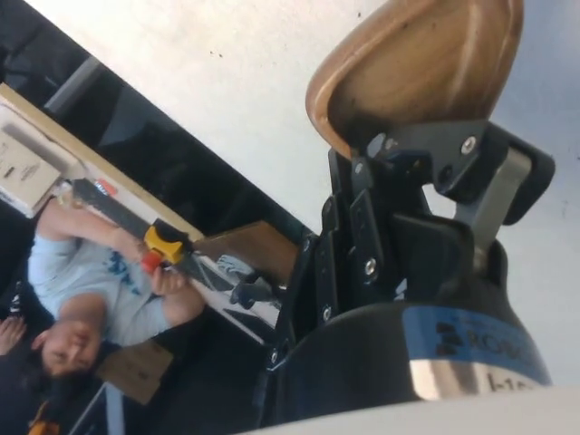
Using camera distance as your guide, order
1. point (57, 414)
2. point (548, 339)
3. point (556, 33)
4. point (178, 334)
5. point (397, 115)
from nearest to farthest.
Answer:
point (397, 115) < point (556, 33) < point (548, 339) < point (57, 414) < point (178, 334)

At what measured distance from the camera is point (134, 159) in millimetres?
1693

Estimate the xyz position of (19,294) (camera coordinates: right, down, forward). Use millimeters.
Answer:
(-881, 216, 1796)

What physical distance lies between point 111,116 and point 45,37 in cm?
61.2

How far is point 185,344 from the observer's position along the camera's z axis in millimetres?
3012

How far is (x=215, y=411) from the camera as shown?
301.9 centimetres

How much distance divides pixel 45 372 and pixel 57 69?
0.824m

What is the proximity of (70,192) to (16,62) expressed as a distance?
1.429 ft

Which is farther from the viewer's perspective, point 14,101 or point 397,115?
point 14,101

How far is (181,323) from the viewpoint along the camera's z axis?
171.4 centimetres

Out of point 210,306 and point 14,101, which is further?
point 210,306

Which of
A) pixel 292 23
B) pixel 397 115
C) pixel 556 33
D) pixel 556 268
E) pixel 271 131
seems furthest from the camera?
pixel 271 131

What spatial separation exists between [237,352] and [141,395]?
1.769ft

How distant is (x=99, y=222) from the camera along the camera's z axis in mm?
1458

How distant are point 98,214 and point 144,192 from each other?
38.8 centimetres

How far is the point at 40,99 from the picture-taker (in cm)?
163.1

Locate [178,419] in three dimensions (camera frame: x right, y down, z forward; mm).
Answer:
(-620, 1041, 3007)

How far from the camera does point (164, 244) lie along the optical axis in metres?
1.162

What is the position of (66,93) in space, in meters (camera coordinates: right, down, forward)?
(-0.545, -0.322, 1.342)

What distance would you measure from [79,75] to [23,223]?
0.608 m

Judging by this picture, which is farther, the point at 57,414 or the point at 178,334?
the point at 178,334

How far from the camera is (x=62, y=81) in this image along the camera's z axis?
152.5cm

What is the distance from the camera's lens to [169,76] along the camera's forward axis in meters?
0.504
